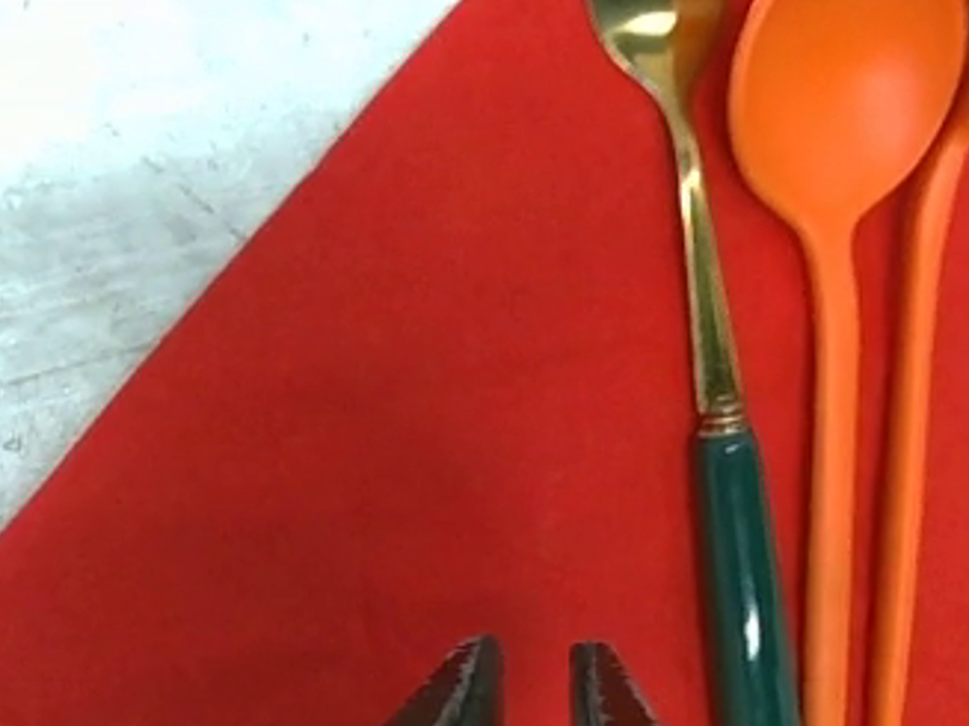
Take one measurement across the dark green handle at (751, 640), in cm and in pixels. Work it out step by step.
Physical size ~ 1.3 cm
Opposite edges: (711, 645), (787, 636)
Size in the image = sqrt((787 - 711)**2 + (645 - 636)**2) = 77 px
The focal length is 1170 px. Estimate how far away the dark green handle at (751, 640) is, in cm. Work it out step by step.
Distance = focal length * physical size / size in the image = 1170 * 1.3 / 77 = 19.8 cm
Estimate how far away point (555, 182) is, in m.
0.170
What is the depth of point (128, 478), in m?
0.155
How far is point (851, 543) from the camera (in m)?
0.201
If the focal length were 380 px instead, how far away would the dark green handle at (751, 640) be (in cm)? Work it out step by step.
Distance = focal length * physical size / size in the image = 380 * 1.3 / 77 = 6.4 cm
